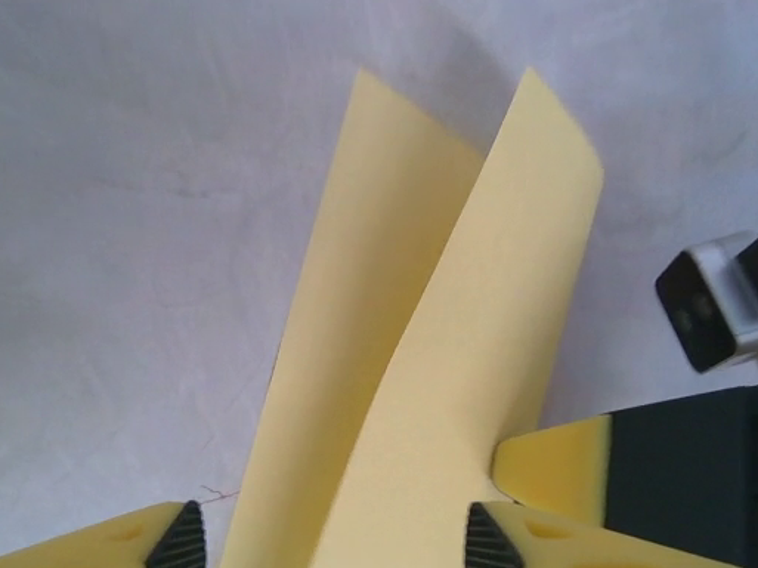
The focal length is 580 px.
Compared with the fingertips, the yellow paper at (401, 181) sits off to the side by 2cm to the right.
